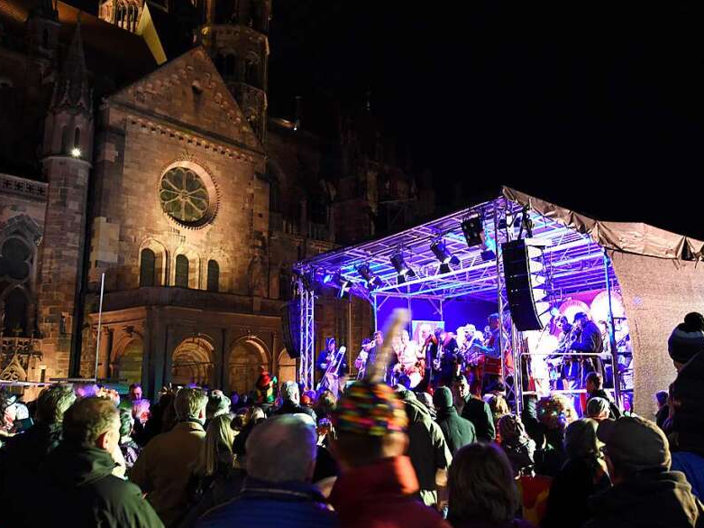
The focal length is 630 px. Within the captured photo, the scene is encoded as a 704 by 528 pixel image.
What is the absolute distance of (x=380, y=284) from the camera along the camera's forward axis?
56.0ft

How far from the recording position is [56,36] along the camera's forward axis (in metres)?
24.1

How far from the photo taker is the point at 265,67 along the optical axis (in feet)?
95.8

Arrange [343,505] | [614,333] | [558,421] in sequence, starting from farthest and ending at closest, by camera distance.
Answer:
1. [614,333]
2. [558,421]
3. [343,505]

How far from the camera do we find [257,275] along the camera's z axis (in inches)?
981

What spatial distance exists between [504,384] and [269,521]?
8600 millimetres

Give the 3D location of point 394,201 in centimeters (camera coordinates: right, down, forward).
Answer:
(230, -340, 3466)

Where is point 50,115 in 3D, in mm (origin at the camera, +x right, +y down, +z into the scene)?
(-10372, -5106, 21241)

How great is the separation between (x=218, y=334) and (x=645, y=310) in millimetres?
14352

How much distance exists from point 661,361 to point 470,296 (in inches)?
342

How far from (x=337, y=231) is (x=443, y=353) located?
16848 millimetres

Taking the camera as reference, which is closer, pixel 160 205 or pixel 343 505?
pixel 343 505

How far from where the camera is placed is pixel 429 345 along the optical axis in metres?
16.2

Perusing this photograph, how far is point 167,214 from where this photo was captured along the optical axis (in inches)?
937

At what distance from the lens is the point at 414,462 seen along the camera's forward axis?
485 cm

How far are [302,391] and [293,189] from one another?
20.2m

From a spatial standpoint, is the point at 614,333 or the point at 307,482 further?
the point at 614,333

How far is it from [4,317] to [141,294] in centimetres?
415

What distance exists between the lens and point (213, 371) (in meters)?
21.9

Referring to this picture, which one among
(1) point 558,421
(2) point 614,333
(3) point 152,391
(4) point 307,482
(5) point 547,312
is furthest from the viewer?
(3) point 152,391

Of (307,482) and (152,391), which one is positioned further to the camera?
(152,391)

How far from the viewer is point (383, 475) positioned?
1.73 m

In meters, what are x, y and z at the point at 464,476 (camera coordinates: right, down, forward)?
(0.45, 0.85, 2.59)
